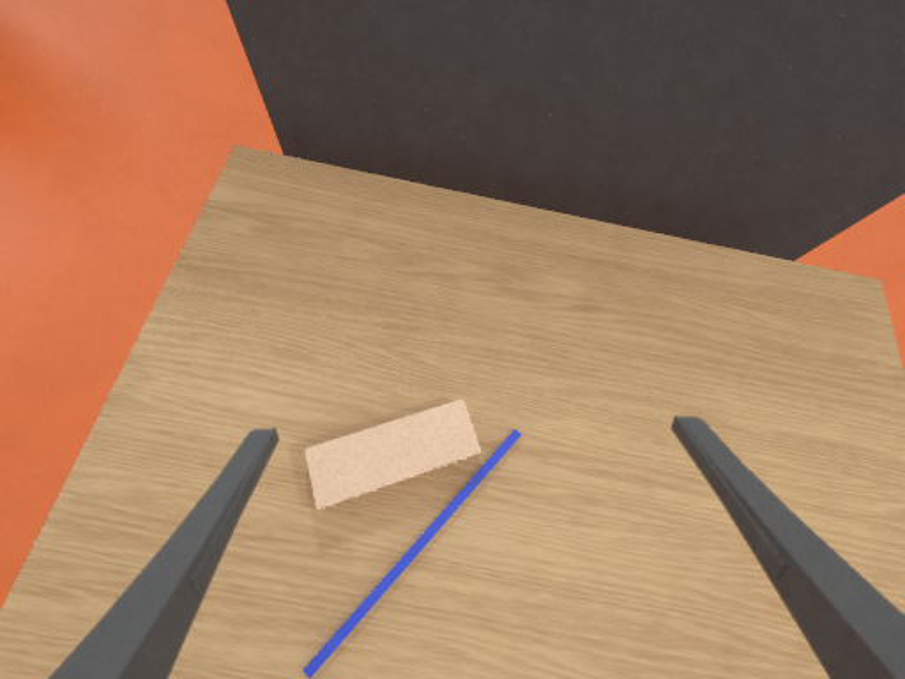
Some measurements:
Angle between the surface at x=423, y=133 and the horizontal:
90 deg
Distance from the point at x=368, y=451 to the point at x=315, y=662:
6.6 in
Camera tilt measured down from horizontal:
68 deg
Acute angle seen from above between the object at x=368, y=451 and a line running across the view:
19 deg
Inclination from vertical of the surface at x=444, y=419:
90 deg
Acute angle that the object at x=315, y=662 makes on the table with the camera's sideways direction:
46 deg
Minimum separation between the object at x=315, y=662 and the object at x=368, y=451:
0.4 in
